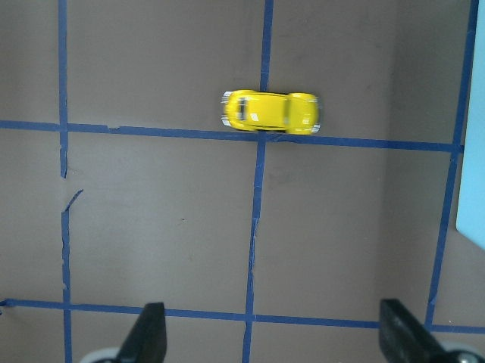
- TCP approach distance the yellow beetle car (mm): 255
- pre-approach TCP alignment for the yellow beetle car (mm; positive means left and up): 6, 118
